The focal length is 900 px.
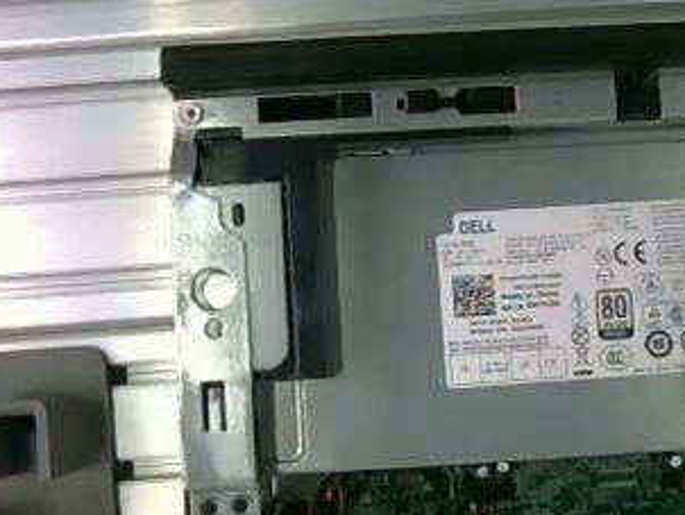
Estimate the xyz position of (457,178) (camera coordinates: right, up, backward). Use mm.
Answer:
(28, 19, -219)

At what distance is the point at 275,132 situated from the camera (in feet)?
0.70

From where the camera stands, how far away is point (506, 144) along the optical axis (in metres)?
0.22

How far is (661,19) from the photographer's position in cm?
37.6

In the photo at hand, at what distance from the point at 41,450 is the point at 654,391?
0.23 m

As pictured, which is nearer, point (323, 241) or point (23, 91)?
point (323, 241)

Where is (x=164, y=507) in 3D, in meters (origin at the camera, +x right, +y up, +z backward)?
(-0.073, -0.103, -0.373)

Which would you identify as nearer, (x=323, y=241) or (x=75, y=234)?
(x=323, y=241)

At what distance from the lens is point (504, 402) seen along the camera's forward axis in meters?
0.21

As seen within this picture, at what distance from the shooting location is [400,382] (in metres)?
0.22

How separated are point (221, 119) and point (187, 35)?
19.0 centimetres

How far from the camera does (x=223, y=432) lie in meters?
0.20

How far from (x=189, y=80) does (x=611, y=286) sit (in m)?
0.11

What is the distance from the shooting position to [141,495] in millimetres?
374

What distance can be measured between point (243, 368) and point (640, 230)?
0.331ft

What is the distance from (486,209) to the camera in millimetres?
218

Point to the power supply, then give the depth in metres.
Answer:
(540,302), 0.216 metres
